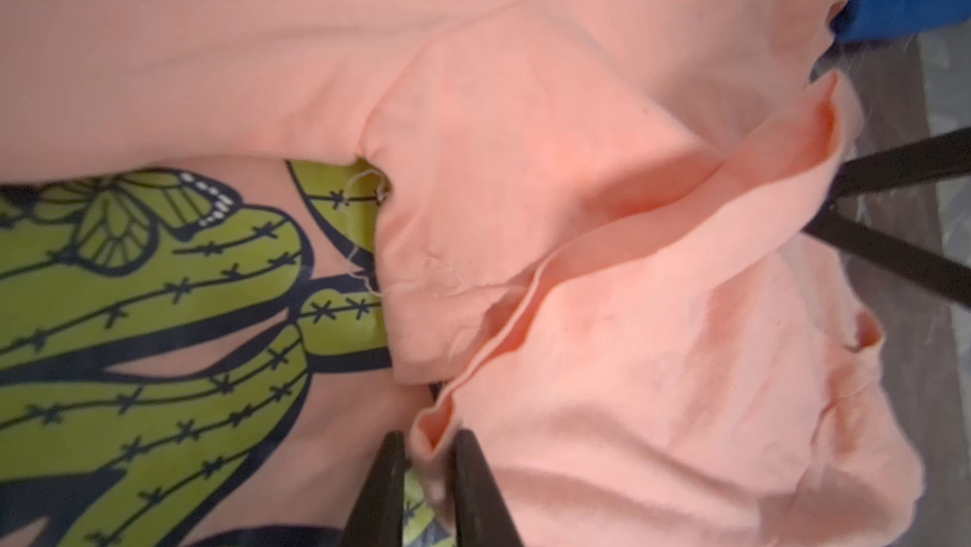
Q: For alignment with the peach-pink t-shirt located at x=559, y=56, would you move the gripper left or right?
A: right
Q: How far forward along the tool axis does the peach-pink t-shirt sit relative to the gripper's fingertips? No need to be exact. Spell it out.
A: fifty-eight millimetres
Q: How far up or down in the gripper frame must the TCP shift to be aligned with the peach-pink t-shirt? No need to be exact. Spell it out.
A: up by eighty-one millimetres
